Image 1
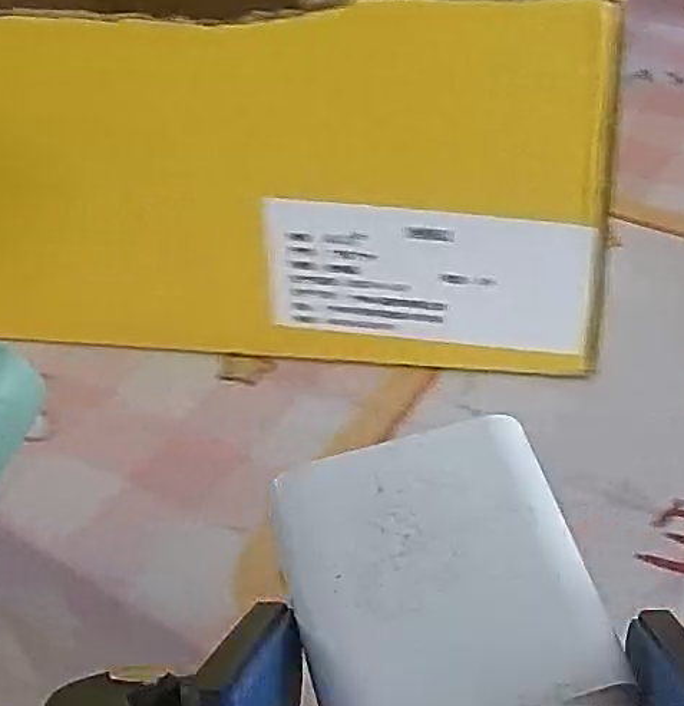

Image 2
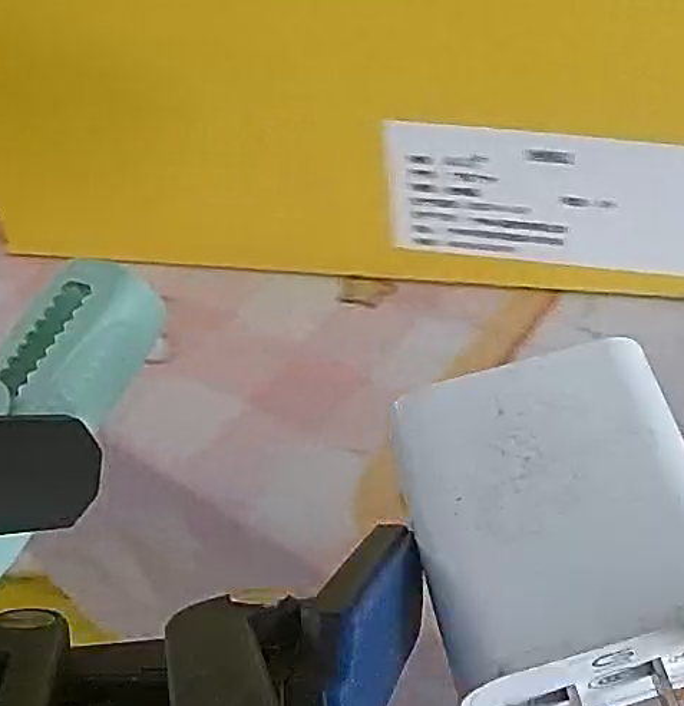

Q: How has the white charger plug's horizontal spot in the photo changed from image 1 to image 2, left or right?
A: right
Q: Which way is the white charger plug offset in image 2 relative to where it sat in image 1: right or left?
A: right
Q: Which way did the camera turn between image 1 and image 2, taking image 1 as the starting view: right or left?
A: left
